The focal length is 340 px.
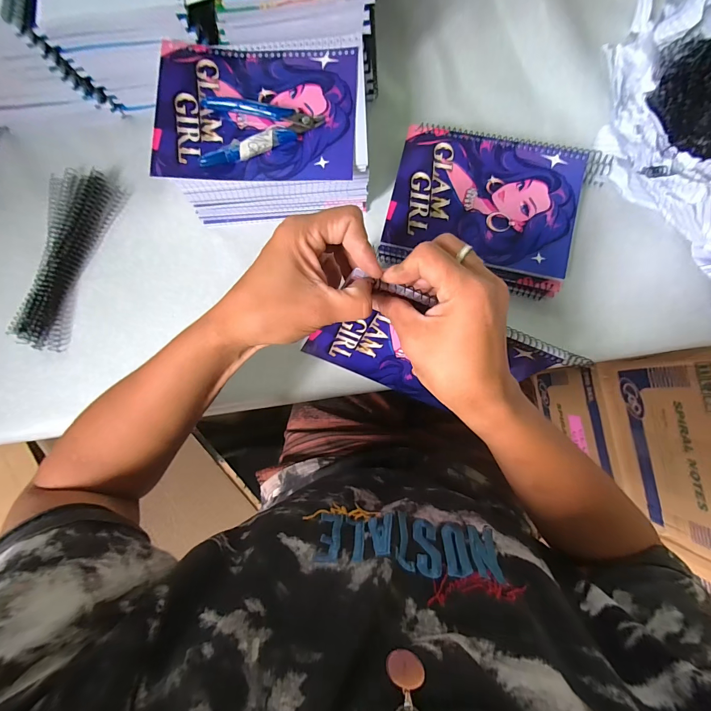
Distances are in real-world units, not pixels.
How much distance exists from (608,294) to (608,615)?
1.034ft

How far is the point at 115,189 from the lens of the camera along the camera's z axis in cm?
42.0

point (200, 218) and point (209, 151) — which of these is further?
point (200, 218)

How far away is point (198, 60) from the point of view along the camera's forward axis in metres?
0.34

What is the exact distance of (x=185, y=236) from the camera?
0.41 m

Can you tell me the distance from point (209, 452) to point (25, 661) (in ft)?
1.53

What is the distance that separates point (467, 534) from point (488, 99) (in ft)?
1.62

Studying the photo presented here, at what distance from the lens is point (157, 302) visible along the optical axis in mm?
399

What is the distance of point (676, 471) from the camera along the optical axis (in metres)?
0.55

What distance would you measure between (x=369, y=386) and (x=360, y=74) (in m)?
0.32

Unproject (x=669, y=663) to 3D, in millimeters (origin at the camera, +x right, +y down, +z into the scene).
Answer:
(155, 152, 166)

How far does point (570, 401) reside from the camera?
2.645ft

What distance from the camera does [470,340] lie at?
0.634 feet

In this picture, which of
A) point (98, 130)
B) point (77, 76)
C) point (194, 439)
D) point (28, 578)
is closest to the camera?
point (28, 578)

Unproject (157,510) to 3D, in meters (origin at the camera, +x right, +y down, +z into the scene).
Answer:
(-0.309, 0.243, 0.528)

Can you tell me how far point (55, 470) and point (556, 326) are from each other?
47.7 centimetres

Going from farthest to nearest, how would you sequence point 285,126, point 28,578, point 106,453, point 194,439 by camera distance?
point 194,439
point 285,126
point 106,453
point 28,578

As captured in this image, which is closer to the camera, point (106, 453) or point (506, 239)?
point (106, 453)

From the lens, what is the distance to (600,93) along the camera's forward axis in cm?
39.8

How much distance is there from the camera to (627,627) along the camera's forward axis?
7.44 inches

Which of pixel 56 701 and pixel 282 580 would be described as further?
pixel 282 580

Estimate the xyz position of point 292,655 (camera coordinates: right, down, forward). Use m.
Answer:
(-0.029, 0.141, 0.158)

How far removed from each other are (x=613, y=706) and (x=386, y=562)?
4.51 inches
